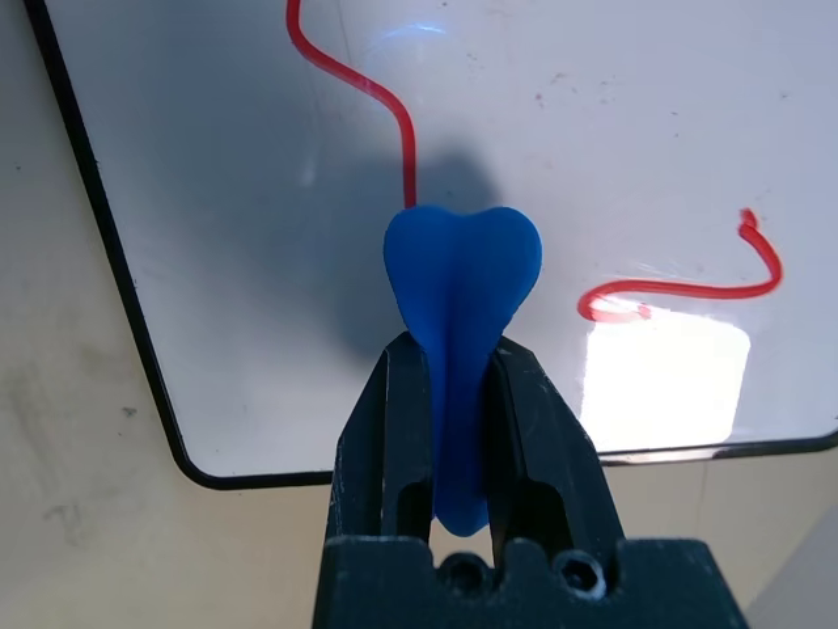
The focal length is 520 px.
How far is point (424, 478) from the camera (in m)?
0.078
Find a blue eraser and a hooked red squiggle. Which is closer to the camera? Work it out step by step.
Blue eraser: pixel (461, 262), depth ≈ 10.8 cm
Hooked red squiggle: pixel (694, 287), depth ≈ 14.6 cm
Compare the depths: 10.8 < 14.6
Closer: blue eraser
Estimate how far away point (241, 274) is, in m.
0.145
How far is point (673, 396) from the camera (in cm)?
16.0
